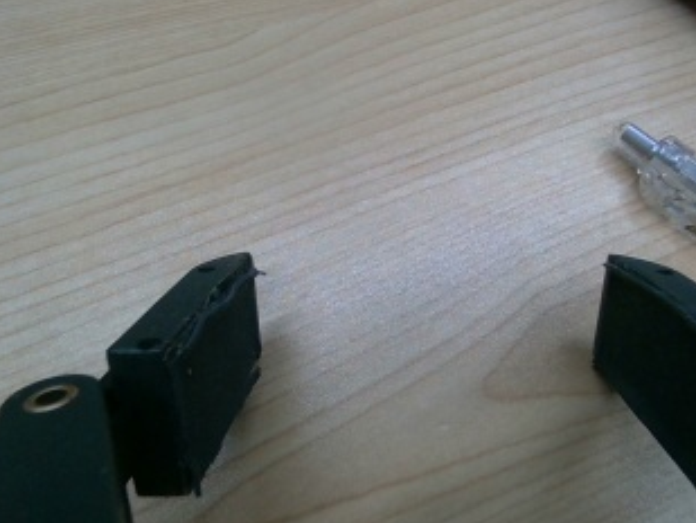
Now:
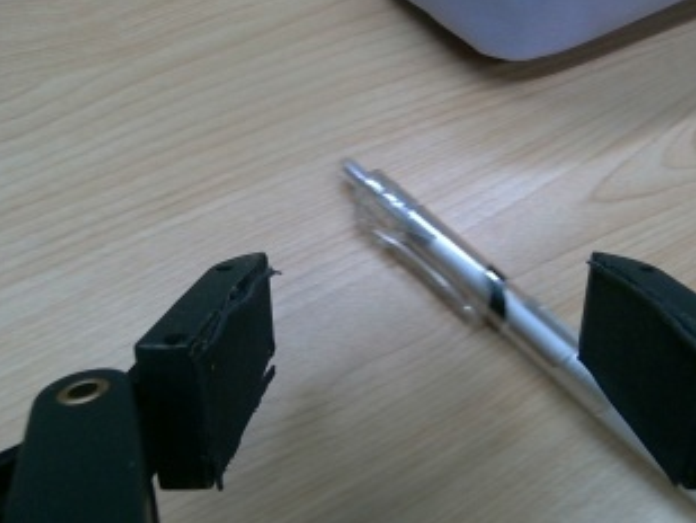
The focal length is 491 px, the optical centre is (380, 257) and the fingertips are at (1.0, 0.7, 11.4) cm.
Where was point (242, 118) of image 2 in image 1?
[482, 75]
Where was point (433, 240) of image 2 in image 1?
out of view
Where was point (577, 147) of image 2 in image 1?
out of view
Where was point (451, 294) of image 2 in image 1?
out of view
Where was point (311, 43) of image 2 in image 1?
[541, 0]
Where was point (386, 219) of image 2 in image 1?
[682, 192]
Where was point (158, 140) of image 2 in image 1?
[394, 94]
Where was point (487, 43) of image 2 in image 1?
out of view
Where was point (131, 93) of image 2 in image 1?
[355, 43]
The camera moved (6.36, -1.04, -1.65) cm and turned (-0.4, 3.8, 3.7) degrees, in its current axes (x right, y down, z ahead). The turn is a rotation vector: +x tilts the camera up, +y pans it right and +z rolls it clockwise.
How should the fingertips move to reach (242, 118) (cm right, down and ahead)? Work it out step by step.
Same point in image 1: (482, 75)
Lens distortion: small
With the camera's turn undone = (482, 75) rotated by (0.4, -3.8, -3.7) degrees = (437, 68)
Parallax in x = 437 − 242 = 195 px
Pixels from centre = 437 − 380 = 57 px
Depth = (focal length × move right − pixels from centre × move ahead) ÷ parallax = (491 × 6.36 − 57 × (-1.65)) ÷ 195 = (3122.76 − (-94.05)) ÷ 195 = 3216.81 ÷ 195 = 16.5 cm
Right of the camera = (x − centre x) × depth ÷ focal length = (242 − 380) × 16.5 ÷ 491 = -4.6 cm
Down from the camera = (y − centre y) × depth ÷ focal length = (118 − 257) × 16.5 ÷ 491 = -4.7 cm
Offset = (right, down, depth) − fingertips = (-4.6, -4.7, 16.5) − (1.0, 0.7, 11.4) = (-5.6, -5.4, 5.1) cm
Would the fingertips close on that exact spot? no
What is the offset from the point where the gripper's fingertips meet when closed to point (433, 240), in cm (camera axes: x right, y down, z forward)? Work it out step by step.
Same point in image 1: out of view, so can't triangulate
Depth by eye ≈ 13.2 cm
Right of the camera = (x − centre x) × depth ÷ focal length = (433 − 380) × 13.2 ÷ 491 = 1.4 cm
Down from the camera = (y − centre y) × depth ÷ focal length = (240 − 257) × 13.2 ÷ 491 = -0.5 cm
Offset = (right, down, depth) − fingertips = (1.4, -0.5, 13.2) − (1.0, 0.7, 11.4) = (0.4, -1.2, 1.8) cm
Would the fingertips close on that exact spot? no
